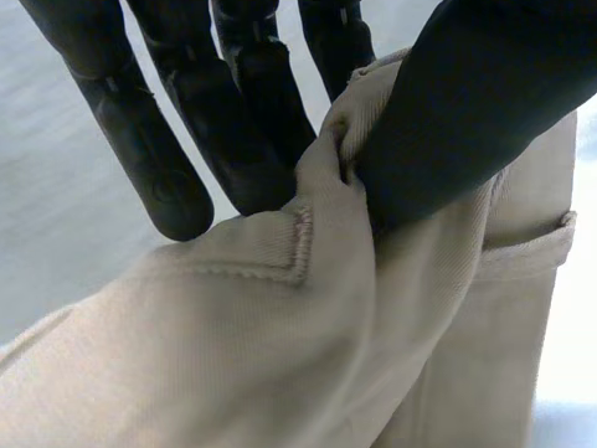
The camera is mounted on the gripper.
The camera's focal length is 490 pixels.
Is the separation between point (80, 200) and the camera under 40 centimeters?
A. No
B. Yes
A
Depth check: which is nearer the camera, point (19, 158) or point (318, 78)?
A. point (19, 158)
B. point (318, 78)
A
please estimate depth for point (92, 118)
A. 61.4 centimeters
B. 37.2 centimeters
C. 22.5 centimeters
D. 13.6 centimeters
A
How far is point (80, 200) located from point (35, 101)?
A. 12.8 centimeters
B. 58.5 centimeters
C. 35.3 centimeters
D. 21.3 centimeters
A
